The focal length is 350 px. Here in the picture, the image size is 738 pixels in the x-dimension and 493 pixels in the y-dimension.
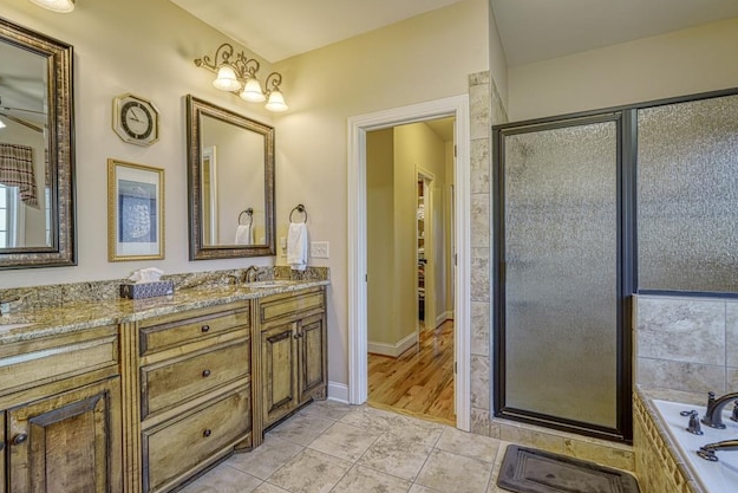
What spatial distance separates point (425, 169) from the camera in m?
4.64

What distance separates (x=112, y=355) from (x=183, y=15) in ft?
7.05

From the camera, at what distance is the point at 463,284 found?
2271 mm

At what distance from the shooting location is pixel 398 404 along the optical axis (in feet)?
8.82

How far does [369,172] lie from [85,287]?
9.22ft

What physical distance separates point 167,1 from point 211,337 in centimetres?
210

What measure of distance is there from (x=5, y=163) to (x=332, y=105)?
1.92 m

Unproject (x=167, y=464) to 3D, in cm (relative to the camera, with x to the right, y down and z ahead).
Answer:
(-94, 101, 164)

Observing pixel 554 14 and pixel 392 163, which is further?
pixel 392 163

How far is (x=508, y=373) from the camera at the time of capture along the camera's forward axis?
88.8 inches

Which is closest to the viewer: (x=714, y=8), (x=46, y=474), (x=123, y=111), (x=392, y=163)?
(x=46, y=474)

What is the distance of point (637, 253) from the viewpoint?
6.32ft

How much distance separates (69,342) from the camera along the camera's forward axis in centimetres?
131

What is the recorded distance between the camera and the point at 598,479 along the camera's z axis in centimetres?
181

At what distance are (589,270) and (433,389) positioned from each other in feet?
5.20

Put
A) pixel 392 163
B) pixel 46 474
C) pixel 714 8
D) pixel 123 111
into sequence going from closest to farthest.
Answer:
pixel 46 474 < pixel 123 111 < pixel 714 8 < pixel 392 163

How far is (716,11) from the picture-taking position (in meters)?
2.43

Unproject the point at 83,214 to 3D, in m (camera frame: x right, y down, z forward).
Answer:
(-1.48, -0.17, 1.82)

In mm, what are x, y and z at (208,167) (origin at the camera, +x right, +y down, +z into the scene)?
(-1111, -548, 2442)

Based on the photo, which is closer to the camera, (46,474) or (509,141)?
(46,474)

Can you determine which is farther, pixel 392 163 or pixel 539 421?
pixel 392 163

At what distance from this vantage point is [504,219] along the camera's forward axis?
7.41 ft

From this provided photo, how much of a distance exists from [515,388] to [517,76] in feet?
8.75
